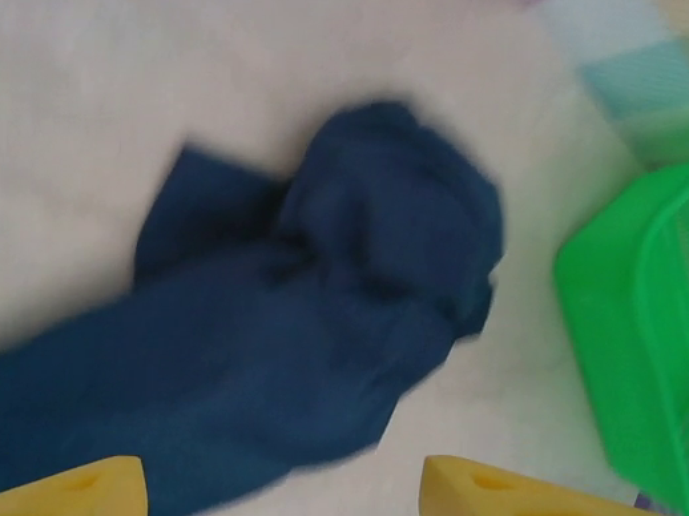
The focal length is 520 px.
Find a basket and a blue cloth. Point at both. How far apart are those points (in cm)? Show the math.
Basket: pixel (633, 274), depth ~ 41.8 cm
Blue cloth: pixel (290, 305), depth ~ 31.0 cm
Offset across the image ~ 28.1 cm
Depth offset = 41.8 - 31.0 = 10.8 cm
Distance = sqrt(offset across the image**2 + depth offset**2) = sqrt(28.1**2 + 10.8**2) = 30.1 cm
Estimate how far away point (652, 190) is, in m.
0.491
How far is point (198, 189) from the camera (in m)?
0.321
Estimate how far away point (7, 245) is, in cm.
27.5
